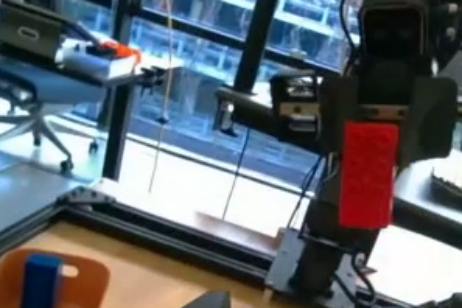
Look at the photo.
Give me the range from the camera to the blue block near (x=39, y=290).
Answer:
It's about 0.504 m away.
For a 0.05 m opening, is the red studded block near (x=364, y=173) narrow enough?
Answer:
yes
In the actual world, the red studded block near (x=364, y=173) is how far from the blue block near (x=39, y=290)?
Answer:
Estimated: 0.372 m.
